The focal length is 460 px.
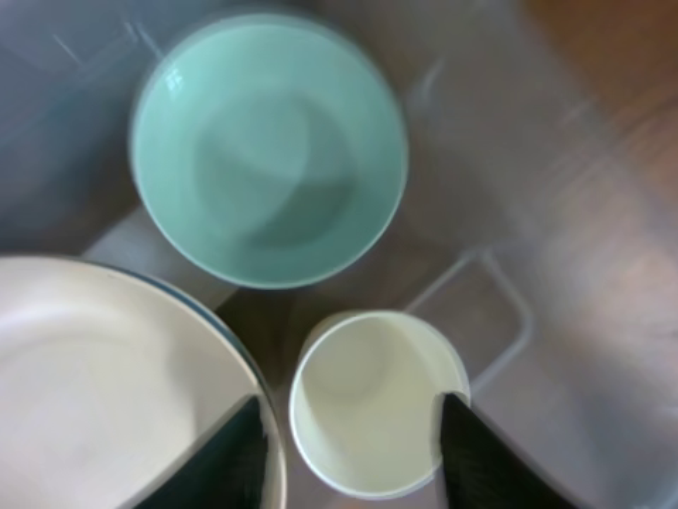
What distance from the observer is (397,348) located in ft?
0.899

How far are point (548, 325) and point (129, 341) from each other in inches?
10.09

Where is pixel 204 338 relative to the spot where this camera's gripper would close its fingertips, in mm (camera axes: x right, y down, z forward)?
(-65, 5, 117)

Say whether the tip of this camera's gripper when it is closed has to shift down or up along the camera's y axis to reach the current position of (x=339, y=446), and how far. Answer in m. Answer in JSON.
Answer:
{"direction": "down", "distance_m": 0.064}

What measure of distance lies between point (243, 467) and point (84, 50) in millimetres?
276

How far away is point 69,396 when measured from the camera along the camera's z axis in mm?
241

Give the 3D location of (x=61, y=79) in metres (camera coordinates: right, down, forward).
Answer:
(-0.157, -0.099, 0.265)

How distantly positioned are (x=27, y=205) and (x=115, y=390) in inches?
4.57

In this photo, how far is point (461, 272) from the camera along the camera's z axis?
0.294m

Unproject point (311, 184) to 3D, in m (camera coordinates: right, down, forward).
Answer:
(-0.015, -0.039, 0.260)

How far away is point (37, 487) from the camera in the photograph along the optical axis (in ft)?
0.791

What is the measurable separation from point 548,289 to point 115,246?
0.273 metres

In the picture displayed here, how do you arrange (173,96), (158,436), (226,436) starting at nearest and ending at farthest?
(226,436), (173,96), (158,436)

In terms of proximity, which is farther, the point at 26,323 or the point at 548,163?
the point at 548,163

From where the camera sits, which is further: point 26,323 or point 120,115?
point 120,115

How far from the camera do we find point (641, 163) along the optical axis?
30.8 cm

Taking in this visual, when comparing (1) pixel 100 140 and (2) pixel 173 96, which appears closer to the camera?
(2) pixel 173 96

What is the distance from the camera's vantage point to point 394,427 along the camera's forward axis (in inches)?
9.53

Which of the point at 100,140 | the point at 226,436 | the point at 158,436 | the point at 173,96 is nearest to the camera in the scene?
the point at 226,436

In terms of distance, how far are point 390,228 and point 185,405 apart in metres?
0.155

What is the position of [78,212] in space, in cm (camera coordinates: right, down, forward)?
(-14.8, -2.4, 26.6)

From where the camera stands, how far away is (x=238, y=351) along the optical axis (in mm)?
204

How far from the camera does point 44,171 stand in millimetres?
264

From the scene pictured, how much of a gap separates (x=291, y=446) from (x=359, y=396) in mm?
52

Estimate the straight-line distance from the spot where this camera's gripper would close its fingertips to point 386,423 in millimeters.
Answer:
166

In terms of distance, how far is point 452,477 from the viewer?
0.082 metres

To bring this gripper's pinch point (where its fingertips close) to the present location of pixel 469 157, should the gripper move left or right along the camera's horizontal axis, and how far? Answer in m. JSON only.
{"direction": "right", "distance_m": 0.082}
